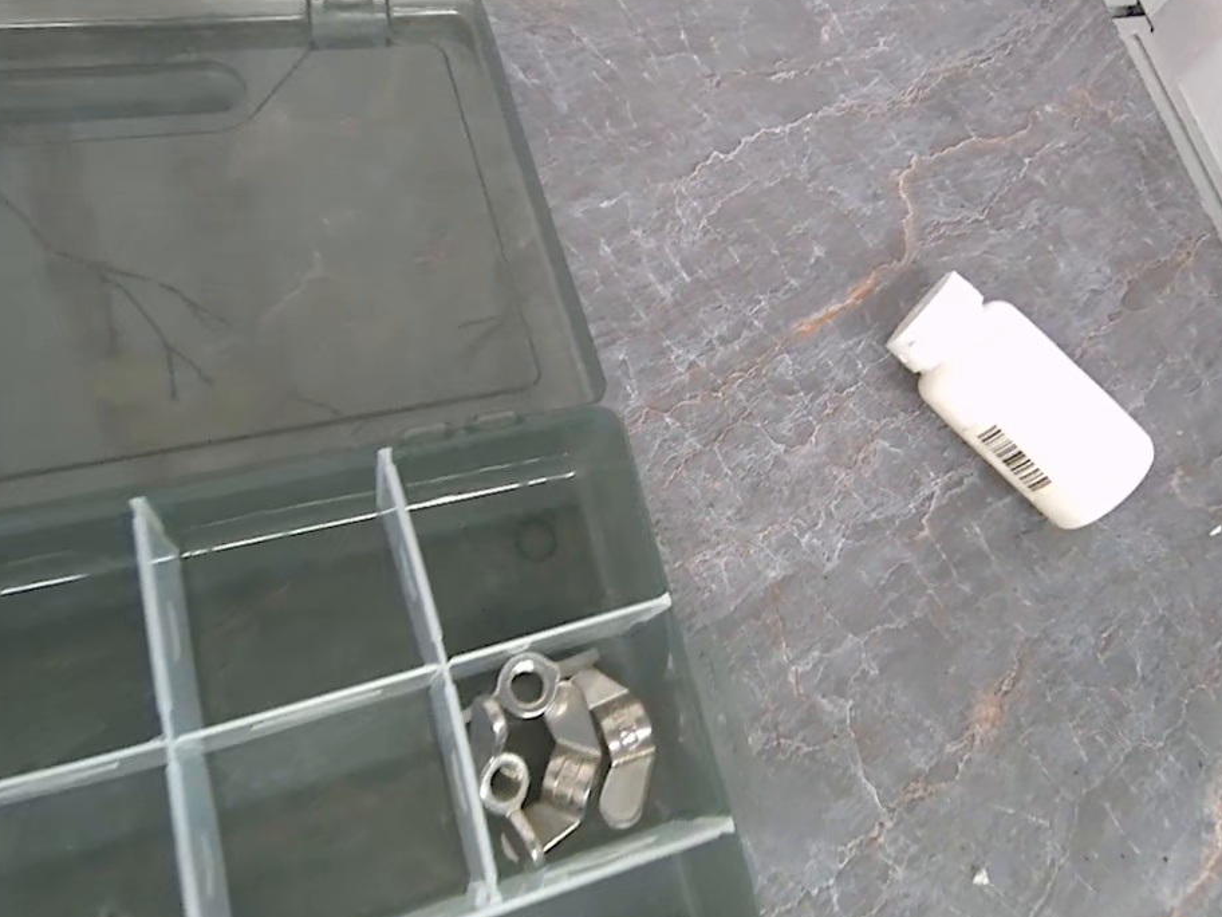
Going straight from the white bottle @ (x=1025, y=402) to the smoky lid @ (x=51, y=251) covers 364 mm.
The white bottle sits 355 mm from the camera.
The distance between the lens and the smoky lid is 312 mm.
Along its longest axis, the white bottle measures 109 mm.
